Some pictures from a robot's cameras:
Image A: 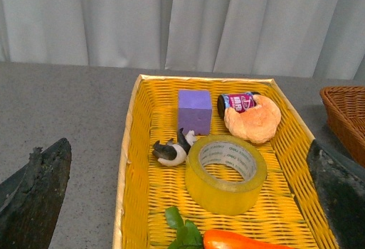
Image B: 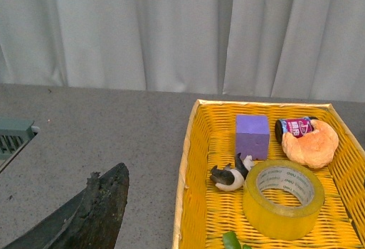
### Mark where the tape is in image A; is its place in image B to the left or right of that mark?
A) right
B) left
A)

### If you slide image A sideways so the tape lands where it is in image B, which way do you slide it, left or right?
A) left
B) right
B)

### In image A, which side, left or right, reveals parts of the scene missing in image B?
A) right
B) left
A)

